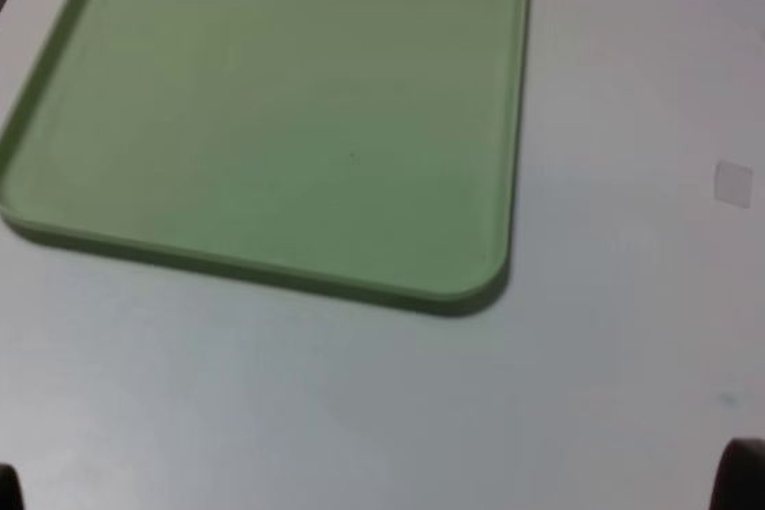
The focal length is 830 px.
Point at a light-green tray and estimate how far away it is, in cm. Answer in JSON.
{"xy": [274, 131], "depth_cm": 41.7}
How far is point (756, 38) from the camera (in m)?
0.47
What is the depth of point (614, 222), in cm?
40.4
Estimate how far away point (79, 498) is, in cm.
33.0
